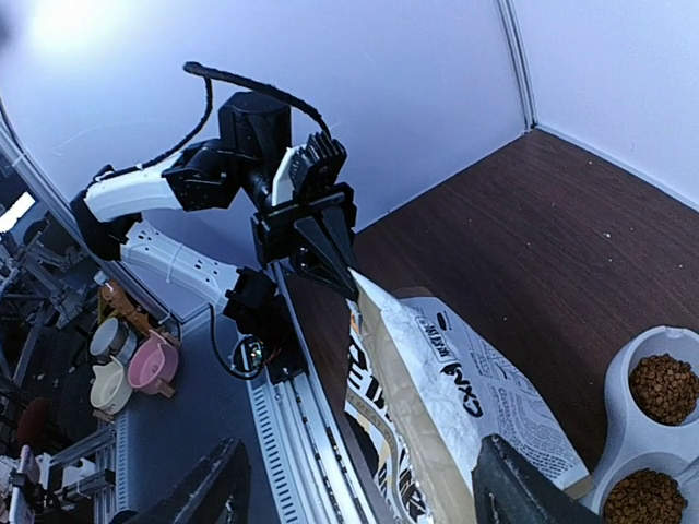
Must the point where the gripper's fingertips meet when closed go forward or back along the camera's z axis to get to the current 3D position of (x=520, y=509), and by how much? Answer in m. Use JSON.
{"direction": "back", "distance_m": 0.027}

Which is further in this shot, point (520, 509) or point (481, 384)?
point (481, 384)

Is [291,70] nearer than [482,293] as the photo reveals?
No

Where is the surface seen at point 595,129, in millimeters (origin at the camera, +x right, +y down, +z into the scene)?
(518, -279, 648)

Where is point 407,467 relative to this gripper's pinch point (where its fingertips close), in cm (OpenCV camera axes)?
(3.6, 9.4, 14.2)

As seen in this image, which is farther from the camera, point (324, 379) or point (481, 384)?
point (324, 379)

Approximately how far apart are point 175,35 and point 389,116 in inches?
17.69

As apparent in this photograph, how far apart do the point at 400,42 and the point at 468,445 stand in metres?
0.714

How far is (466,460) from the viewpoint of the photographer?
16.9cm

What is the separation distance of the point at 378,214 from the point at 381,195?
0.148ft

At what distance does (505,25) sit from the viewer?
68.8 centimetres

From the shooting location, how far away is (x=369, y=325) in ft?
0.893

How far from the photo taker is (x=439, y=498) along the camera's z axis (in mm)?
160

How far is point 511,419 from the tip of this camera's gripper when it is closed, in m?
0.197

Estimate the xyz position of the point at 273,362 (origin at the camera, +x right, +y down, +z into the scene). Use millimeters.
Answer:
(-141, 180, 617)

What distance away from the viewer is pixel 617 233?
512mm

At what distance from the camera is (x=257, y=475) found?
477 millimetres

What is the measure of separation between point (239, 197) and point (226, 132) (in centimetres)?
36.7

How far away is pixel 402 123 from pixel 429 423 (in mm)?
674

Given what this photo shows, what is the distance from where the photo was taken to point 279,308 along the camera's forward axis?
0.704m

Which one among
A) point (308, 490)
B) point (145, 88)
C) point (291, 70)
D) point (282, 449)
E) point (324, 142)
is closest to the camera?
point (324, 142)

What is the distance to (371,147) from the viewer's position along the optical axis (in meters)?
0.754

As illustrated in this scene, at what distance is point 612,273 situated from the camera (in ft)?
1.548

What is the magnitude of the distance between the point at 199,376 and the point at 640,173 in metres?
0.967

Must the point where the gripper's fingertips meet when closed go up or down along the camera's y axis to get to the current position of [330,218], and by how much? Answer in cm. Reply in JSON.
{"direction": "up", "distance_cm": 9.0}

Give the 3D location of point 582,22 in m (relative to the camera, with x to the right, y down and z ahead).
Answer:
(0.432, -0.450, 0.511)

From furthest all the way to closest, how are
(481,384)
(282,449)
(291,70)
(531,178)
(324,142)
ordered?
1. (531,178)
2. (291,70)
3. (282,449)
4. (324,142)
5. (481,384)
